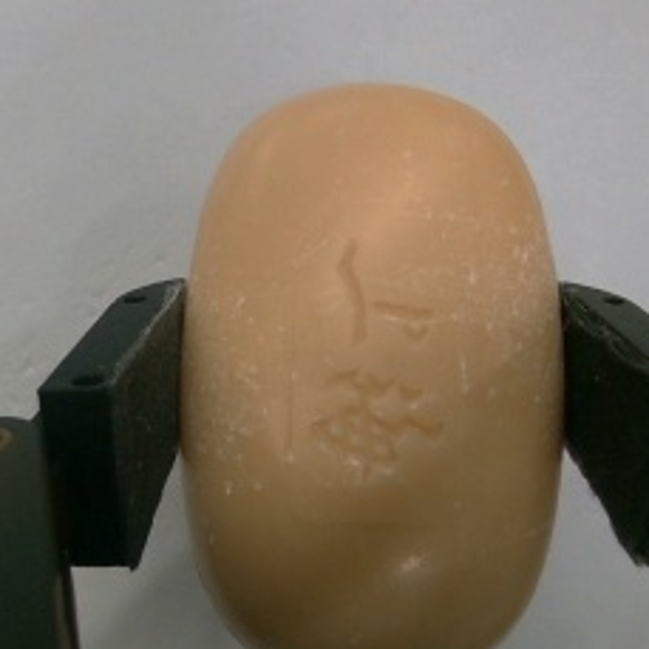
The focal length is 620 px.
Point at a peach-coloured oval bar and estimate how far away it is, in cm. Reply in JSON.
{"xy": [372, 335], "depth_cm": 8.4}
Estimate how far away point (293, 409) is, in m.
0.084
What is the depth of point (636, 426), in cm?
8.0
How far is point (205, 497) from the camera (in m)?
0.089
